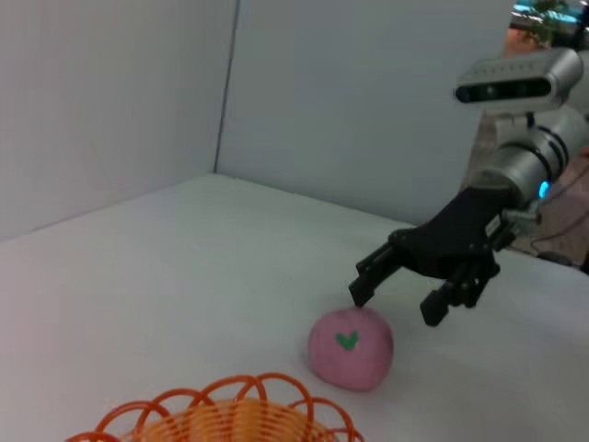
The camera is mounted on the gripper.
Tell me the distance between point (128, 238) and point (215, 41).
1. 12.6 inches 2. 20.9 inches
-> 1
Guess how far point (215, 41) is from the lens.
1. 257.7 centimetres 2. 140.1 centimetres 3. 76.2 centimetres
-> 3
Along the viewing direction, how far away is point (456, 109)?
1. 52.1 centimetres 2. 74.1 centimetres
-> 2
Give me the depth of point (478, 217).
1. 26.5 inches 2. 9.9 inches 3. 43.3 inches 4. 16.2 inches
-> 4
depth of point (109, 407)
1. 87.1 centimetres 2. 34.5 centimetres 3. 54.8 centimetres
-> 2
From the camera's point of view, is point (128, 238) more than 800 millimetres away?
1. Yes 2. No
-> 2
